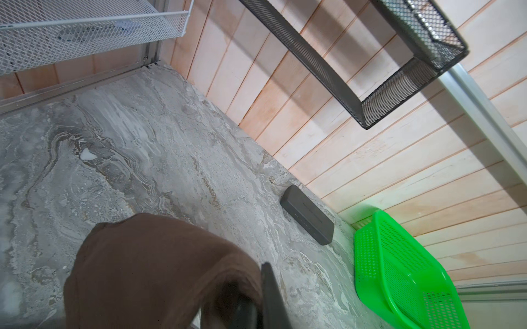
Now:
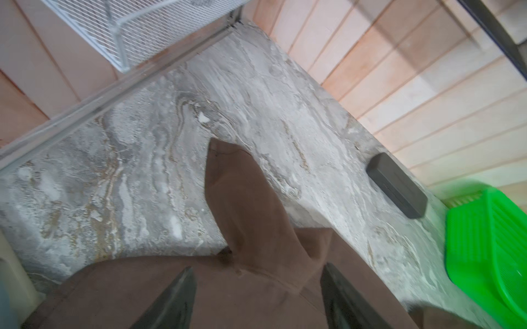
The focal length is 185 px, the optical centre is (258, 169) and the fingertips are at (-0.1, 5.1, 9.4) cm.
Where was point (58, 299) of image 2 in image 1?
out of view
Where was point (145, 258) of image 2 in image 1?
out of view
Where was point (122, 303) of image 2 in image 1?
out of view
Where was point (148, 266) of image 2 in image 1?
out of view
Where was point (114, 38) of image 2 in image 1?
out of view
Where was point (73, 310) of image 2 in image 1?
out of view
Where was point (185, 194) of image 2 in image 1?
[39, 249]
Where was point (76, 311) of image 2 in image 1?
out of view
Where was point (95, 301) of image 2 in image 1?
out of view
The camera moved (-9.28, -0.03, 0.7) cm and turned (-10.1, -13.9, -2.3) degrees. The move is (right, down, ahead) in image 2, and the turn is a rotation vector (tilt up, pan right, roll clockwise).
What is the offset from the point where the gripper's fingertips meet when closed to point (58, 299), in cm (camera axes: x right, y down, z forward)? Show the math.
In image 1: out of view, so can't triangulate
Depth by eye ≈ 19.3 cm
Right of the camera ≈ -21.0 cm
Down from the camera ≈ 12.7 cm
Offset = (right, down, depth) - fingertips = (-21.0, 12.7, 19.3) - (-0.1, 5.1, 9.4) = (-20.9, 7.6, 9.9) cm
Between the fingers? no
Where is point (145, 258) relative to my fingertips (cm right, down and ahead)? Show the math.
In image 1: out of view, so can't triangulate
Depth by eye ≈ 22.5 cm
Right of the camera ≈ -13.6 cm
Down from the camera ≈ 10.1 cm
Offset = (right, down, depth) - fingertips = (-13.6, 10.1, 22.5) - (-0.1, 5.1, 9.4) = (-13.5, 5.0, 13.1) cm
Between the fingers? no
